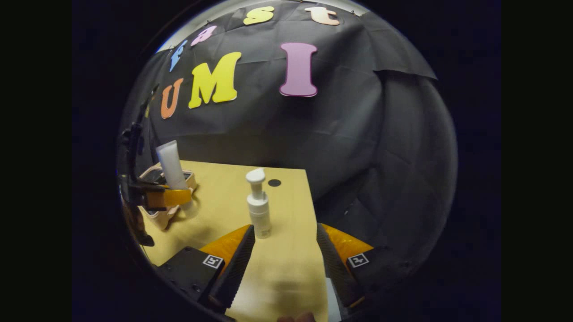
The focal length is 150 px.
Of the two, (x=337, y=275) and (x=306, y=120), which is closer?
(x=337, y=275)

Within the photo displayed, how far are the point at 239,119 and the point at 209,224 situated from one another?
0.576 m

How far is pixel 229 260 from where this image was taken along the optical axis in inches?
3.09

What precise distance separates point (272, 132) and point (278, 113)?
0.364 feet

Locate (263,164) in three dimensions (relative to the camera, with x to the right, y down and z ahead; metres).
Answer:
(-0.113, -0.067, 0.818)

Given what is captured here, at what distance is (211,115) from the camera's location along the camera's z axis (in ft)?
2.184

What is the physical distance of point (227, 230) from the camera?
373 mm

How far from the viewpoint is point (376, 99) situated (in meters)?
0.592

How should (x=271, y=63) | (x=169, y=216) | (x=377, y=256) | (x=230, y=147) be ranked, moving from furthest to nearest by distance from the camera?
1. (x=230, y=147)
2. (x=271, y=63)
3. (x=169, y=216)
4. (x=377, y=256)

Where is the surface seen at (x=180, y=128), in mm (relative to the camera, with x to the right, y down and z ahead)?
(-630, -319, 691)

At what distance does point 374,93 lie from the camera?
573 millimetres

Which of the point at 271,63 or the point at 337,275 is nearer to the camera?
the point at 337,275

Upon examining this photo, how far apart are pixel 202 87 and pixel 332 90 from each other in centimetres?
70.2

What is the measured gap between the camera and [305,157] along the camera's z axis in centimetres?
78.9

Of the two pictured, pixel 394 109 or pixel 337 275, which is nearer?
pixel 337 275

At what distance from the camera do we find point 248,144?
75.5 centimetres

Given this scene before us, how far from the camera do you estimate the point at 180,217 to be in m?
0.378

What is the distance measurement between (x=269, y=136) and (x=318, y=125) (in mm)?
256

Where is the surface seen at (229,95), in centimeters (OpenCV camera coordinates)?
(-27.7, -46.5, 62.1)

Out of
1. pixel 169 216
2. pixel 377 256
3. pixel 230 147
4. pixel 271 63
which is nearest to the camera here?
pixel 377 256

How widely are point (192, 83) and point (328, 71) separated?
0.746m

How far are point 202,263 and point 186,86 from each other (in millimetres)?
975

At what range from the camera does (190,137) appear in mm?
724
